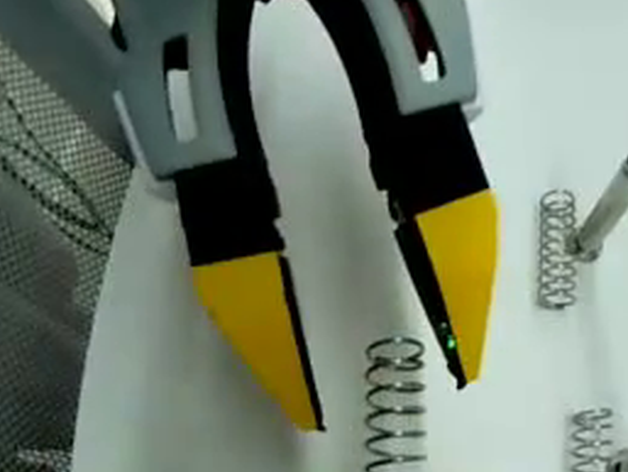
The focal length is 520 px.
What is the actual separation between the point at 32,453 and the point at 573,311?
0.267 meters

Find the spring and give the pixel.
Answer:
[392, 409]

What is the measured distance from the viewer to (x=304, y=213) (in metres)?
0.220

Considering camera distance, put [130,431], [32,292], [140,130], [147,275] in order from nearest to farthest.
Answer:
[140,130], [130,431], [147,275], [32,292]

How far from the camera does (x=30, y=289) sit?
256 millimetres

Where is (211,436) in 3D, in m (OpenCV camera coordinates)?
(-0.039, 0.072, 0.176)

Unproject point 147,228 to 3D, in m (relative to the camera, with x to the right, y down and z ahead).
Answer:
(-0.075, -0.003, 0.224)

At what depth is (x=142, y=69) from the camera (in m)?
0.116

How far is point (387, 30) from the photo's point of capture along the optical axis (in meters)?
0.116

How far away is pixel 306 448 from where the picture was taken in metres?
0.171

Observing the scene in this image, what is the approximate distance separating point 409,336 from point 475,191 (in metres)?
0.086

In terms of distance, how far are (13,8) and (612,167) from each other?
299 millimetres

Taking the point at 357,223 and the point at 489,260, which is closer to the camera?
the point at 489,260

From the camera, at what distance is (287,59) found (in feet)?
0.897

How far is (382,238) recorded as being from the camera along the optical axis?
21.1 cm

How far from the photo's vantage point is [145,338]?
19.7 cm

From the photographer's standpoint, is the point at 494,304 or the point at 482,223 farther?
the point at 494,304

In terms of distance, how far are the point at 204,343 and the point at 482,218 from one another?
123mm
